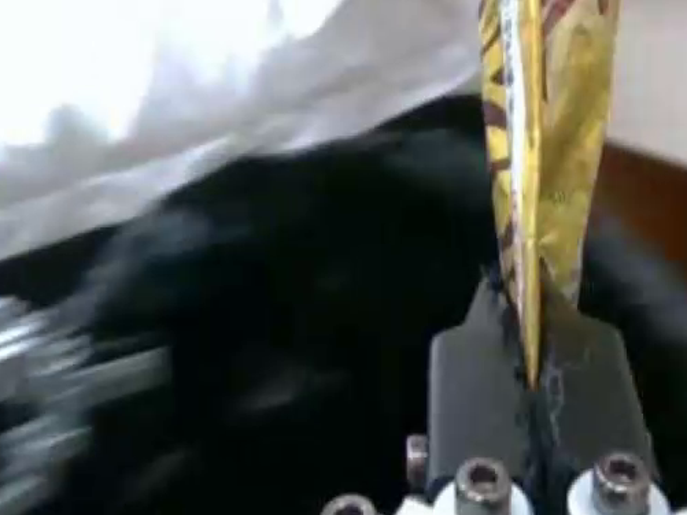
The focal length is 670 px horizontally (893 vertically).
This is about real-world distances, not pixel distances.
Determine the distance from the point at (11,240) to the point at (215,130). 201 mm
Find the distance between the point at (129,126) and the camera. 673 mm
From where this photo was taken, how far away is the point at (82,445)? 266 mm
